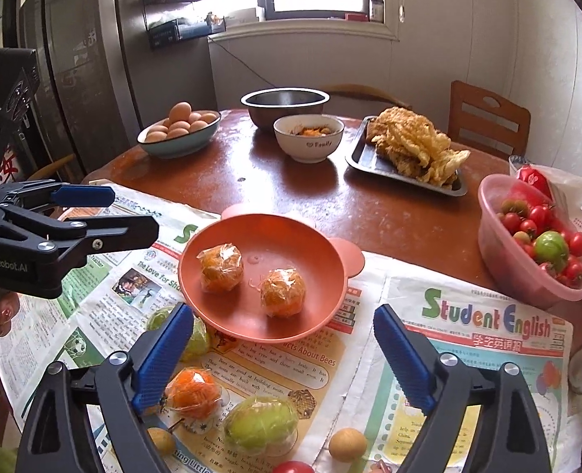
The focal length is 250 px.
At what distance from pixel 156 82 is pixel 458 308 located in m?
1.088

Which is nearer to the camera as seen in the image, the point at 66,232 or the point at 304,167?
the point at 66,232

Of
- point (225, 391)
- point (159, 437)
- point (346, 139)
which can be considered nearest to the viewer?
point (159, 437)

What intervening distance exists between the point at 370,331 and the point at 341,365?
3.9 centimetres

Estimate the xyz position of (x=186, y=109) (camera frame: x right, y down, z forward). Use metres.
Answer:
(-0.220, -0.272, 0.455)

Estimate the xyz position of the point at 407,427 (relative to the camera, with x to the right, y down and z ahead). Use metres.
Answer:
(0.089, 0.142, 0.133)

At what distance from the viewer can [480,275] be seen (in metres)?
0.228

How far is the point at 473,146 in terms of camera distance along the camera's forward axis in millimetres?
805

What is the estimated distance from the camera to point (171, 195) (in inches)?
13.74

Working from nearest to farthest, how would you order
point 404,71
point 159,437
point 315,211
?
point 159,437 < point 315,211 < point 404,71

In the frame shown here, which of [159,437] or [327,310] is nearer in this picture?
[159,437]

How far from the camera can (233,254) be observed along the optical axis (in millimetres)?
217

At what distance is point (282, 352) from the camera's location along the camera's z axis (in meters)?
0.186

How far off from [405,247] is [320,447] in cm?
22.0

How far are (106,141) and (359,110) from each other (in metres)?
1.117

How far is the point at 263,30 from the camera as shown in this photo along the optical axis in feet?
2.889

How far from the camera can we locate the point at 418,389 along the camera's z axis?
0.067 metres

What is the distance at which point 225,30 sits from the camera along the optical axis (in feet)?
2.664

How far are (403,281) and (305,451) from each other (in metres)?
0.174

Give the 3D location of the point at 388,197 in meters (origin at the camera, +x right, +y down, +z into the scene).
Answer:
(0.137, -0.055, 0.331)

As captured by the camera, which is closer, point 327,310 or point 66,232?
point 66,232

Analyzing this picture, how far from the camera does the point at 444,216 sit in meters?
0.301

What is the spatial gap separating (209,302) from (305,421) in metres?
0.129
